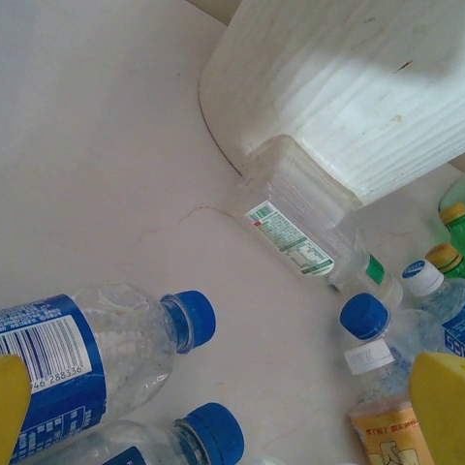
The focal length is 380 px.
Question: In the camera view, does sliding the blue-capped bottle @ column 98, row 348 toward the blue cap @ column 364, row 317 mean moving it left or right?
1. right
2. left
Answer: 1.

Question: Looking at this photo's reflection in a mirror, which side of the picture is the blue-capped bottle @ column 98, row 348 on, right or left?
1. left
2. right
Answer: 2.

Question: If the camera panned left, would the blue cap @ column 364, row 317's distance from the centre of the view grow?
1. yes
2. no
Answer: 1.

